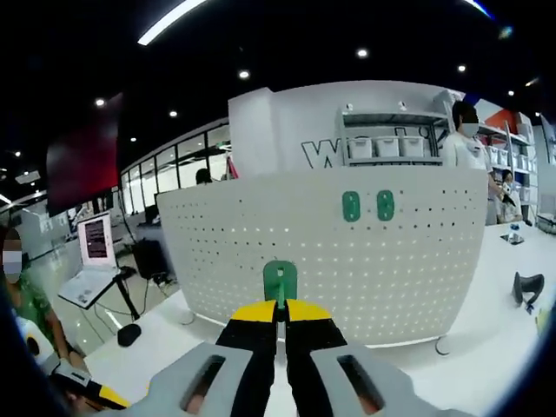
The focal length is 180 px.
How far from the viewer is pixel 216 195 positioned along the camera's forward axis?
12.80 inches

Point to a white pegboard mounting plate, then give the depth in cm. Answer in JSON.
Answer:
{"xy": [261, 234], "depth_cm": 31.2}

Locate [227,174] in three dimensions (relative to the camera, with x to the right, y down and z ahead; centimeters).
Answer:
(-79.4, -59.9, 259.4)

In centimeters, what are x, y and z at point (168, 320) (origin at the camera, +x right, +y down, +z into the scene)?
(-34.8, 32.8, 42.3)

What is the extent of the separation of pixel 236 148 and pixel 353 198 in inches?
104.51

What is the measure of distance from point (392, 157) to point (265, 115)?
70.20 inches

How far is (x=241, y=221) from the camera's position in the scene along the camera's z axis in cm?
32.0

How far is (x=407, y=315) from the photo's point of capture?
9.91 inches

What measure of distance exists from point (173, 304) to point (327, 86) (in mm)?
3019

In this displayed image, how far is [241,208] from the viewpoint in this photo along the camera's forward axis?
12.34 inches

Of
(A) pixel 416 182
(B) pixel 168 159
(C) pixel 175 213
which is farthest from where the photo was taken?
(B) pixel 168 159

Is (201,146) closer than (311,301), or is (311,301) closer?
(311,301)

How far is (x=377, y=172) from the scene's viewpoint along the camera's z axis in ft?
0.745

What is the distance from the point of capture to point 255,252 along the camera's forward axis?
0.324 meters

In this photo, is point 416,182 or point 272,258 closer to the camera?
point 416,182

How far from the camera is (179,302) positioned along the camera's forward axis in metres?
0.519

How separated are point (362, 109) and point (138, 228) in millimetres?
3810

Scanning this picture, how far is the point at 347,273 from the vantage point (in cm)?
27.5

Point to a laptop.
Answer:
[95, 247]
